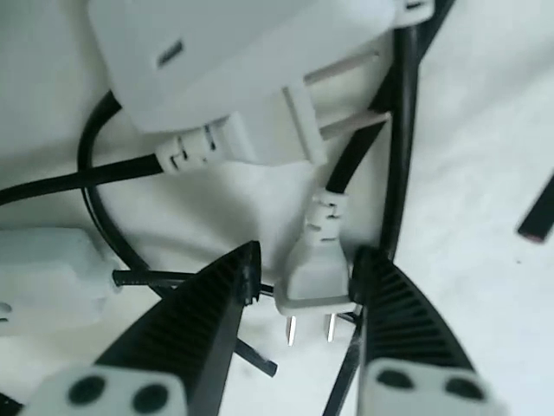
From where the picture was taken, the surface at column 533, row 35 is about 8 cm away.
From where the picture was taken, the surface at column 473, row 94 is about 8 cm away.
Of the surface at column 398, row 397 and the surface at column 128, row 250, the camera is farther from the surface at column 128, row 250.
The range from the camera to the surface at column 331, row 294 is 11 cm.
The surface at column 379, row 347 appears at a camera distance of 9 cm.
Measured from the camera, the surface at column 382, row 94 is 9 cm away.
